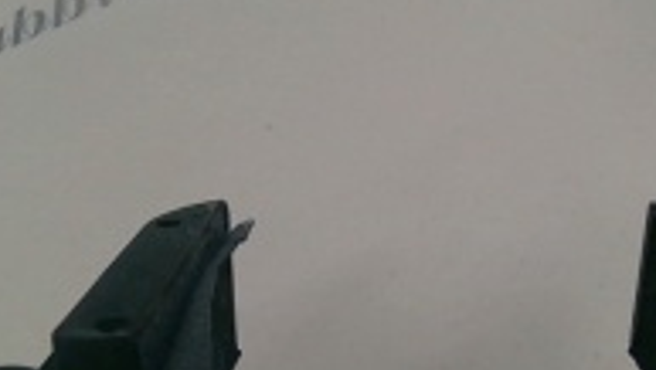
distance camera to the tray at pixel [412, 69] ... 0.211 m.
camera range to the point at [338, 201] ... 0.185 m.
camera depth of the point at [321, 235] ... 0.179 m.
point-to-point distance the tray at pixel [412, 69]–the point at [198, 66] ... 0.063 m.
range to the point at [572, 86] ... 0.201 m.
deeper object, the point at [508, 344] vs the point at [314, 100] ... The point at [314, 100].
